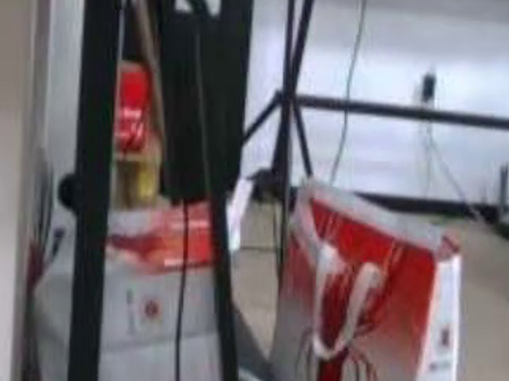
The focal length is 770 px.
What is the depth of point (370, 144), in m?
2.979
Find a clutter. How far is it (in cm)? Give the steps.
Location: (367, 318)
Edge pixels: (276, 334), (459, 339)
Size in pixels = √((459 - 276)² + (339 - 334)²) = 183 px
Real size ≈ 30.6 cm
Depth = focal length × real size / size in pixels = 770 × 30.6 / 183 = 128.8 cm
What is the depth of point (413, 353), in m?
1.168
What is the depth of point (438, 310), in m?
1.167
